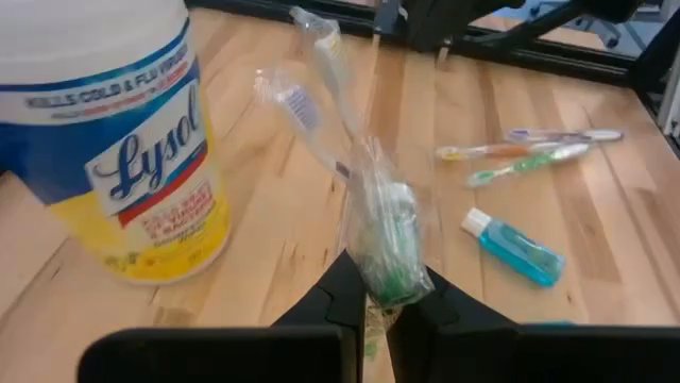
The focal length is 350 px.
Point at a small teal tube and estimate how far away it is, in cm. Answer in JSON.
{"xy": [529, 256], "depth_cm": 30.3}
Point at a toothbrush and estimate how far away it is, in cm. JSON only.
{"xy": [567, 152], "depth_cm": 40.8}
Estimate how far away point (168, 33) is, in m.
0.16
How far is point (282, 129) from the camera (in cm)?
40.1
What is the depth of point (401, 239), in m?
0.09
